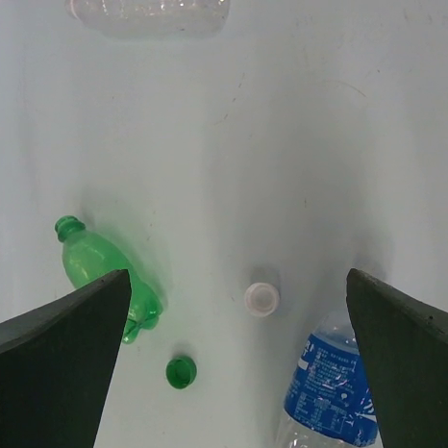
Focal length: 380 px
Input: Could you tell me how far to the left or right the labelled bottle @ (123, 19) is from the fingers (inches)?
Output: Roughly 5.4 inches left.
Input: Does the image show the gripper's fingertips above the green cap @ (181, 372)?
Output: Yes.
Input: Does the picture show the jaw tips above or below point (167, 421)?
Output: The jaw tips appear above point (167, 421) in the picture.
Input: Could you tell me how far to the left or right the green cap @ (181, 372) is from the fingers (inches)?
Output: Roughly 2.3 inches left.
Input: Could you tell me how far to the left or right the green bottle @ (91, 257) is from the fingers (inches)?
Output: Roughly 5.9 inches left.
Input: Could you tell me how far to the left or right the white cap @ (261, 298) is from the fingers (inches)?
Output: Roughly 0.9 inches right.
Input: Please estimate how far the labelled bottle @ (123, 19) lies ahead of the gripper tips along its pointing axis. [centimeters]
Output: 39.8 centimeters from the fingertips.
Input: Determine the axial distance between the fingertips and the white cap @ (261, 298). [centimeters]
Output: Around 9.2 centimeters forward.
